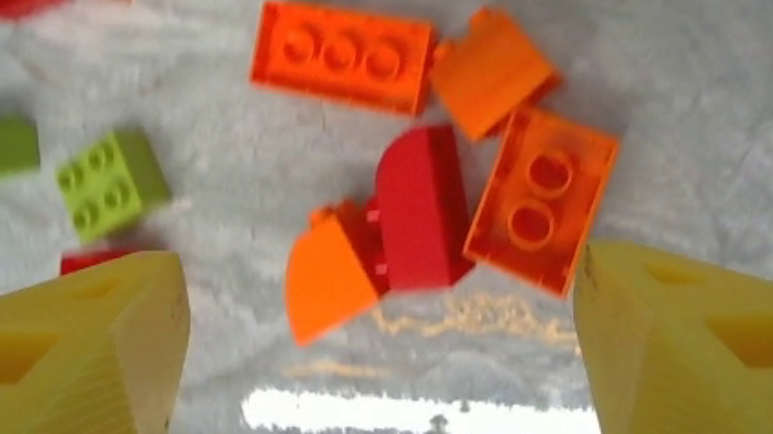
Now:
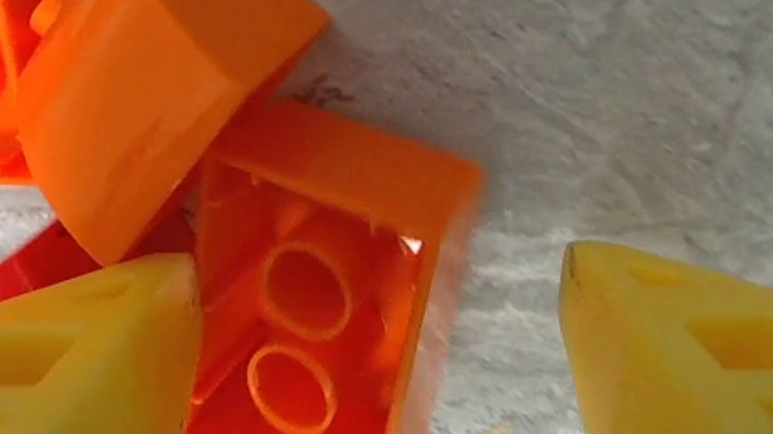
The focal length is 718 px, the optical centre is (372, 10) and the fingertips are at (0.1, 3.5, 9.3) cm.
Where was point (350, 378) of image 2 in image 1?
[561, 220]
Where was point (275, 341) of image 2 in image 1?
[527, 200]
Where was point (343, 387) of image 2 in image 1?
[558, 222]
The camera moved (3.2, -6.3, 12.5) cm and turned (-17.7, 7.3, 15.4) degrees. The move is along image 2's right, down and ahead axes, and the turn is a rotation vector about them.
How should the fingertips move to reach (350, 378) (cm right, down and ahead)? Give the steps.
Match in image 1: (561, 220)
Lens distortion: small
Without the rotation = (561, 220) rotated by (17.7, -7.3, -15.4) degrees = (479, -50)
Shift in y = -50 - 378 = -428 px
Pixels from centre = -50 - 10 = -60 px
Depth = (focal length × move down - pixels from centre × move ahead) / shift = (718 × (-6.3) - (-60) × 12.5) / (-428) = (-4523.4 - (-750)) / (-428) = -3773.4 / (-428) = 8.8 cm
Right of the camera = (x - centre x) × depth / focal length = (350 - 372) × 8.8 / 718 = -0.3 cm
Down from the camera = (y - centre y) × depth / focal length = (378 - 10) × 8.8 / 718 = 4.5 cm
Offset = (right, down, depth) - fingertips = (-0.3, 4.5, 8.8) - (0.1, 3.5, 9.3) = (-0.4, 1.0, -0.5) cm
Between the fingers? yes
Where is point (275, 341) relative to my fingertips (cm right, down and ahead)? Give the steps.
Match in image 1: (527, 200)
Lens distortion: small
Without the rotation = (527, 200) rotated by (17.7, -7.3, -15.4) degrees = (445, -59)
Shift in y = -59 - 341 = -400 px
Pixels from centre = -59 - 10 = -69 px
Depth = (focal length × move down - pixels from centre × move ahead) / shift = (718 × (-6.3) - (-69) × 12.5) / (-400) = (-4523.4 - (-862.5)) / (-400) = -3660.9 / (-400) = 9.2 cm
Right of the camera = (x - centre x) × depth / focal length = (275 - 372) × 9.2 / 718 = -1.2 cm
Down from the camera = (y - centre y) × depth / focal length = (341 - 10) × 9.2 / 718 = 4.2 cm
Offset = (right, down, depth) - fingertips = (-1.2, 4.2, 9.2) - (0.1, 3.5, 9.3) = (-1.3, 0.7, -0.1) cm
Between the fingers? yes
